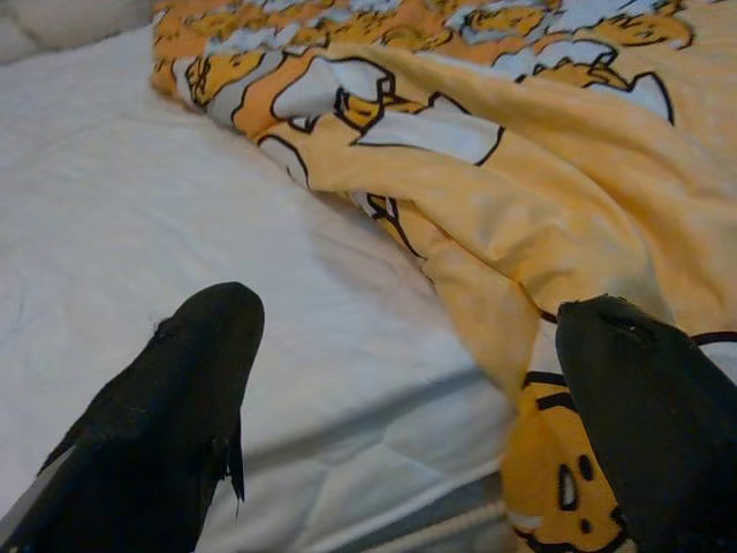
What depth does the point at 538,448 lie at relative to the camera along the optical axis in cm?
26.6

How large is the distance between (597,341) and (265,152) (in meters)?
0.496

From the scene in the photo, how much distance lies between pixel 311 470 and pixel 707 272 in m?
0.269

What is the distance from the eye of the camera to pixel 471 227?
1.006 ft

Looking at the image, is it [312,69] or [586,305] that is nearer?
[586,305]

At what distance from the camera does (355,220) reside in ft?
1.385

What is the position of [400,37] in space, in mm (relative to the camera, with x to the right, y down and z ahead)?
(43, -362, 700)

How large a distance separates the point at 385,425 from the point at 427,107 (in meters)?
0.282

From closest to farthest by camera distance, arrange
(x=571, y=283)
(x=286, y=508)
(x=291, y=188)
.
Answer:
1. (x=571, y=283)
2. (x=286, y=508)
3. (x=291, y=188)

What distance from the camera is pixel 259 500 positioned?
0.303 m

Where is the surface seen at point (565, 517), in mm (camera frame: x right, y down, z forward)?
(106, 129, 257)

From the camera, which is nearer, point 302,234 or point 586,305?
point 586,305

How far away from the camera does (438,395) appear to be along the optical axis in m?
0.307

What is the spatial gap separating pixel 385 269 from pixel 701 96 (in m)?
0.355

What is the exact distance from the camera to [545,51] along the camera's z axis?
567 millimetres

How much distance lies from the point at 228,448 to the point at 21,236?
0.543 metres

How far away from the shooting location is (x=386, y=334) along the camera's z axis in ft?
1.078

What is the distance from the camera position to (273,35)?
831 millimetres

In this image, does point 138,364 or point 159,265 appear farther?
point 159,265

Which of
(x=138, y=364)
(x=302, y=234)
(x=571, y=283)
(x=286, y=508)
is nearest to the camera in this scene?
(x=138, y=364)

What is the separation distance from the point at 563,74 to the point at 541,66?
0.035 meters

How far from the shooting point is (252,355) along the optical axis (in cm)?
10.2

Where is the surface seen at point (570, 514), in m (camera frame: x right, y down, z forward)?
(0.107, 0.125, 0.253)
